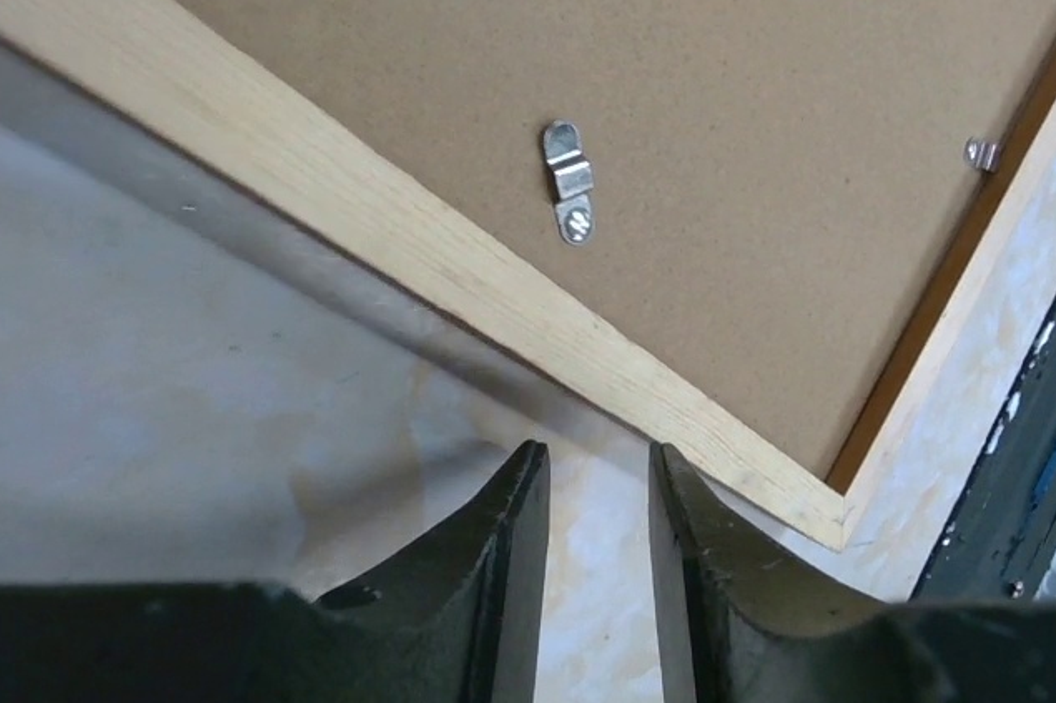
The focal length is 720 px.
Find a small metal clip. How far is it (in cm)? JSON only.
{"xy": [569, 167], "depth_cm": 13.9}
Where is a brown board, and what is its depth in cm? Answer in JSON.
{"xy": [775, 105], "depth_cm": 16.2}
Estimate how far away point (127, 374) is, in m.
0.110
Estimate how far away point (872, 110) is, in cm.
17.8
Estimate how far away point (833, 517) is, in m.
0.214
